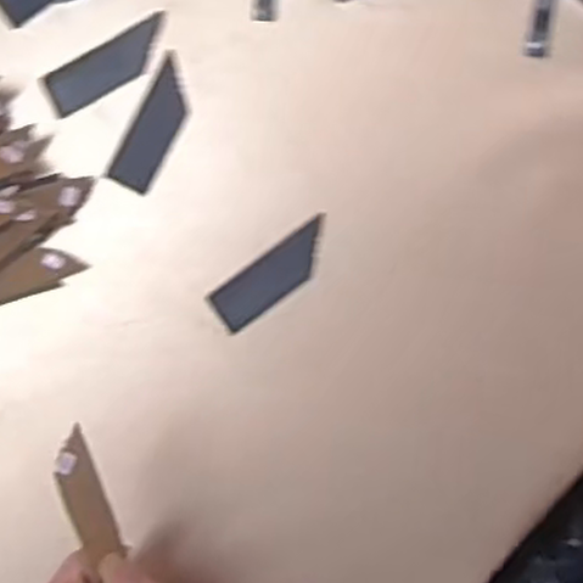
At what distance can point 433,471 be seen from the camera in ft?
1.419

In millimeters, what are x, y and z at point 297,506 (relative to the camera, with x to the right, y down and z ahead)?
(3, 100, 435)

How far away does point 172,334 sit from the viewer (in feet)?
1.440

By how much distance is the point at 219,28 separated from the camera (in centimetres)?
43.8

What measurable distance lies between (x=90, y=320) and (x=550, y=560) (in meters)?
0.260

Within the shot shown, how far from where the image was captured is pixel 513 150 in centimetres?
42.7

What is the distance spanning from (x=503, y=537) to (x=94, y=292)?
0.219 m

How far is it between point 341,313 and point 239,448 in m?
0.079

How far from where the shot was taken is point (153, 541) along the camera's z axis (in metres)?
0.431

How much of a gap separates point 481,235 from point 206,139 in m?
0.135

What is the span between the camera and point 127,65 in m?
0.441

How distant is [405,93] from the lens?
43.3 centimetres

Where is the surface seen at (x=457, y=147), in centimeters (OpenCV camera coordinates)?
(7.6, -6.6, 43.0)

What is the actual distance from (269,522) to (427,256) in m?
0.143

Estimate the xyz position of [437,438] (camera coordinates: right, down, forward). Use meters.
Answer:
(0.067, 0.068, 0.433)

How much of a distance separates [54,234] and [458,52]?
0.677ft

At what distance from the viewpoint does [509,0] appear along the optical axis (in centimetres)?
43.3

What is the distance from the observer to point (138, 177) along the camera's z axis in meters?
0.439
